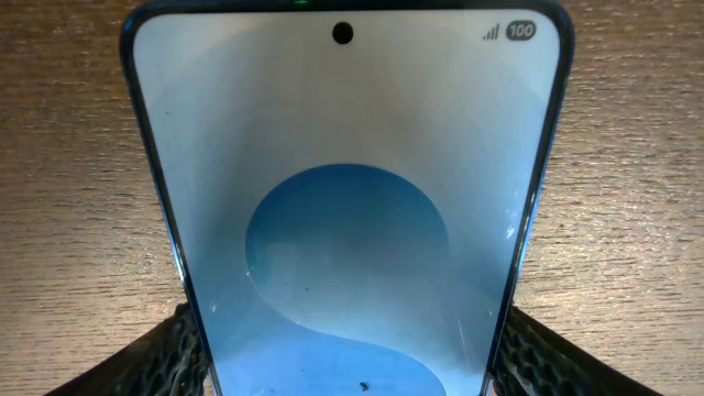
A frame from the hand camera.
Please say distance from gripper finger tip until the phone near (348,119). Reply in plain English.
The gap is 2.2 inches.
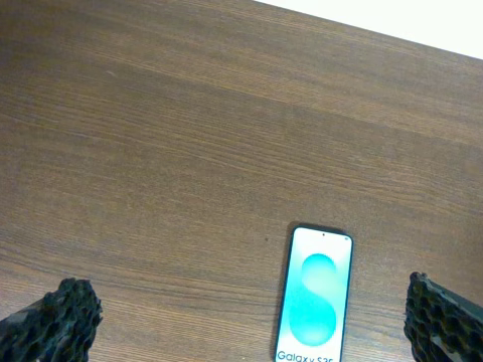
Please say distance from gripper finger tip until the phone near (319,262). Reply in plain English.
The gap is 12.1 inches.
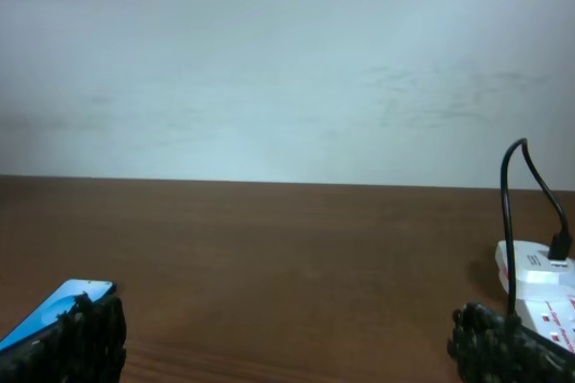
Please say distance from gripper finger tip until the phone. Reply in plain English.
The gap is 17.5 inches.
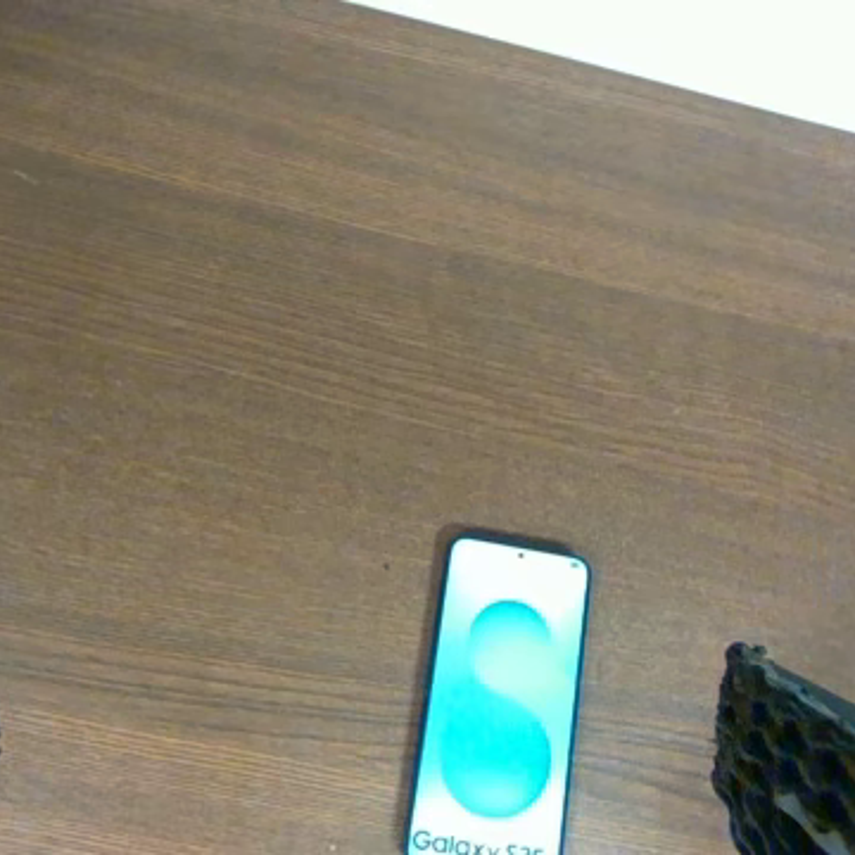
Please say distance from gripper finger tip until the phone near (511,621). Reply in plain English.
The gap is 12.2 inches.
